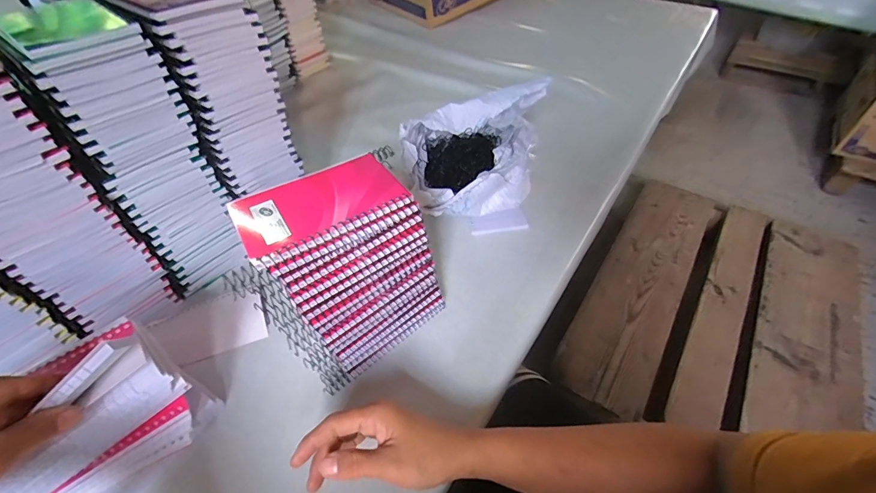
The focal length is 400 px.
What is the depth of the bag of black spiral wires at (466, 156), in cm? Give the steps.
Edge pixels: (478, 96), (478, 235)
Actual size ≈ 19.5 cm
Apparent size = 235 − 96 = 139 px
Distance = focal length × actual size ÷ apparent size = 400 × 19.5 ÷ 139 = 56.1 cm
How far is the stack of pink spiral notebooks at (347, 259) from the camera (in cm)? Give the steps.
Edge pixels: (239, 198), (371, 364)
Actual size ≈ 20.5 cm
Apparent size = √((371 − 239)² + (364 − 198)²) = 212 px
Distance = focal length × actual size ÷ apparent size = 400 × 20.5 ÷ 212 = 38.7 cm
